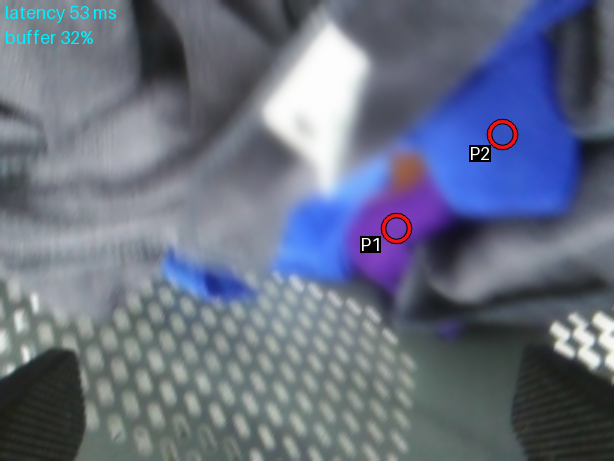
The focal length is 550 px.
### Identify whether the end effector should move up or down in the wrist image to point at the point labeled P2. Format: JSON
{"estimate": "up"}

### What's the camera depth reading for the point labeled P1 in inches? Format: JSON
{"estimate_in": 9.9}

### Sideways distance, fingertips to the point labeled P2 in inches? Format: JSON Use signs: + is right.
{"right_in": 2.5}

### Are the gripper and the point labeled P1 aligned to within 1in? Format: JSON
{"estimate": false}

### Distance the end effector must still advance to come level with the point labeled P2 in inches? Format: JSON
{"estimate_in": 2.8}

